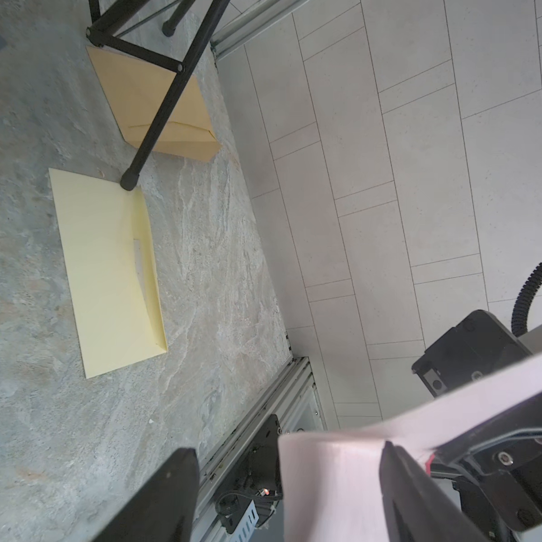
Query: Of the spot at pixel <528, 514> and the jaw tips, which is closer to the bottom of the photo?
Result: the spot at pixel <528, 514>
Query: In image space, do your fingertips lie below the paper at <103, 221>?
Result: yes
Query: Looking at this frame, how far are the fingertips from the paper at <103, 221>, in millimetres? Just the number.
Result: 380
